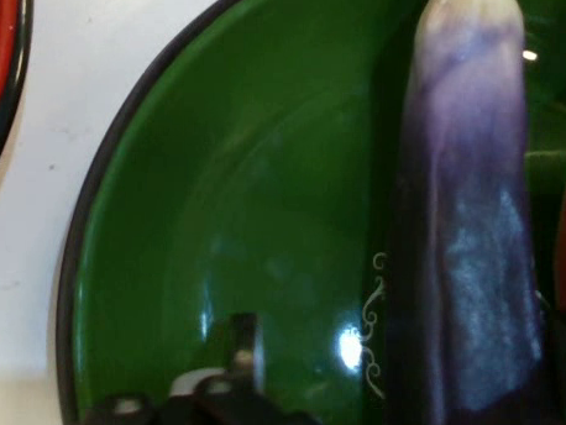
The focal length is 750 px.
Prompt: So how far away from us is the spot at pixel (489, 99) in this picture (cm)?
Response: 20.2cm

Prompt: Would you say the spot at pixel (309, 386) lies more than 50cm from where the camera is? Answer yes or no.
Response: no

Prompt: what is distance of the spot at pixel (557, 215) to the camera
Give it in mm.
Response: 237mm

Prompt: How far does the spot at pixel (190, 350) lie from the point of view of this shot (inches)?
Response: 8.3in

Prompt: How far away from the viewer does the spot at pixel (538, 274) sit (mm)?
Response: 233mm

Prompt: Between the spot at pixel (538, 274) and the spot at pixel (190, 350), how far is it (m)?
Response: 0.108m

